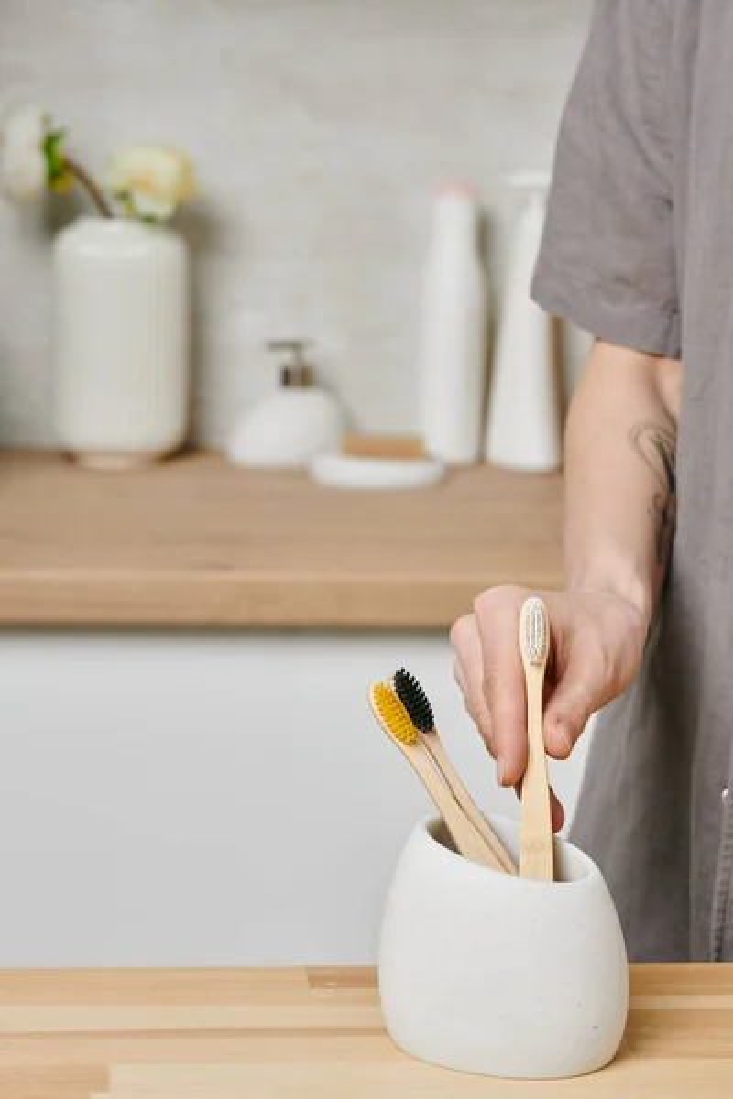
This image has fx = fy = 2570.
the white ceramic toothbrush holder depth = 4 feet
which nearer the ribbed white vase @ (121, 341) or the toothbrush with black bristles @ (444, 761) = The toothbrush with black bristles
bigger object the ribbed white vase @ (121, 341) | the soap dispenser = The ribbed white vase
